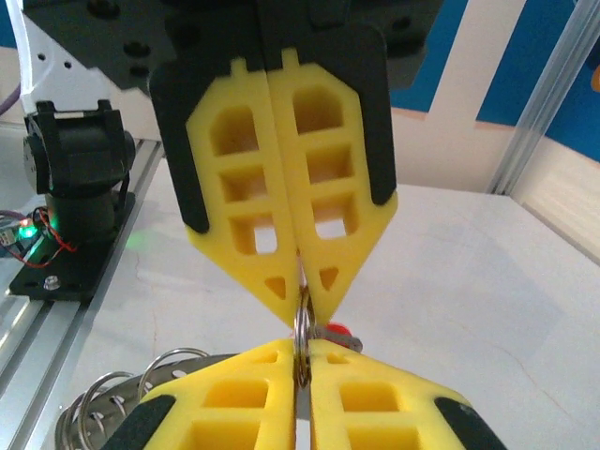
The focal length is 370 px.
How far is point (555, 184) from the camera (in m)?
0.71
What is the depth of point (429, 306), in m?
0.42
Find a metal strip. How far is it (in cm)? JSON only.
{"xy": [579, 35], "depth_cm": 66.1}
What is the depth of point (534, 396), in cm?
34.0
